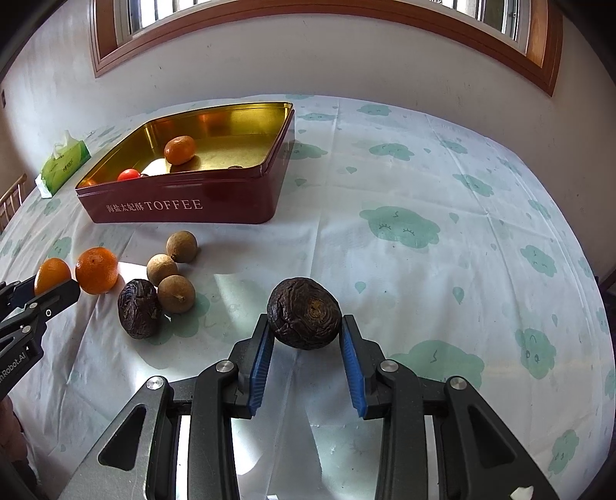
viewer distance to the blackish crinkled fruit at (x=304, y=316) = 11 centimetres.
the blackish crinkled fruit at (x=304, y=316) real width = 4 centimetres.
